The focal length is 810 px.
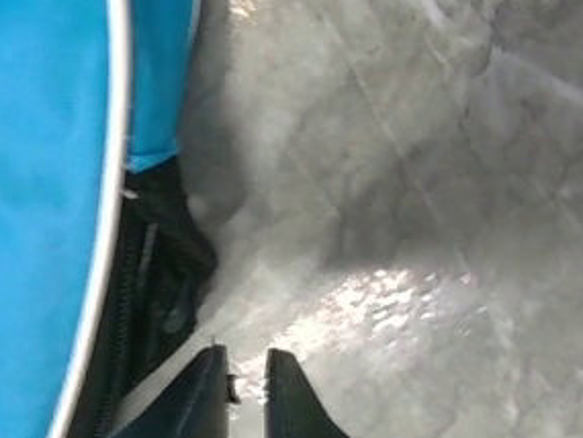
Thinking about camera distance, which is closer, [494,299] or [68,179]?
[68,179]

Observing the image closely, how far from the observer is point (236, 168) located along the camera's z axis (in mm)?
159

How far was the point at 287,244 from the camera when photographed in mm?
163

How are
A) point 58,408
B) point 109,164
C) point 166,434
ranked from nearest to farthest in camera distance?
point 166,434 < point 109,164 < point 58,408

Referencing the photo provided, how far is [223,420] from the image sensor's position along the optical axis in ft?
0.526

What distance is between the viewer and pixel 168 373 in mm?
185

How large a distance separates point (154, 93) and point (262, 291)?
0.054m

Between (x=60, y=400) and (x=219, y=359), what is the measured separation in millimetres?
34

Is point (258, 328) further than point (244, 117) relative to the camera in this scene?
Yes

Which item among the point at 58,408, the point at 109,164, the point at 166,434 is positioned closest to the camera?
the point at 166,434

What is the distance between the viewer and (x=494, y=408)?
0.168 metres

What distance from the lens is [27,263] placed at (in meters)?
0.145

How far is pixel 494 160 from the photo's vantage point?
0.476ft

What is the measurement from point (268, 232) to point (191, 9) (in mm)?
49

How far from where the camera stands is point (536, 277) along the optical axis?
15.3 cm

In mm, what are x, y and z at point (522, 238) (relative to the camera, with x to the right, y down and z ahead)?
(43, 4, 150)

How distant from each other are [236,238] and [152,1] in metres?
0.056

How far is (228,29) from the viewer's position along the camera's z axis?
147 millimetres

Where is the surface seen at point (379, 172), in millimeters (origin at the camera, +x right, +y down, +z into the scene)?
(16, -8, 152)

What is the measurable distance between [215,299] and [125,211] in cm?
4.1

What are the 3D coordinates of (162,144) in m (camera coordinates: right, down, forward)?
(-0.022, -0.013, 0.139)

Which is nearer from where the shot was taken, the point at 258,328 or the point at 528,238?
the point at 528,238

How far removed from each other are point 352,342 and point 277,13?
0.069m
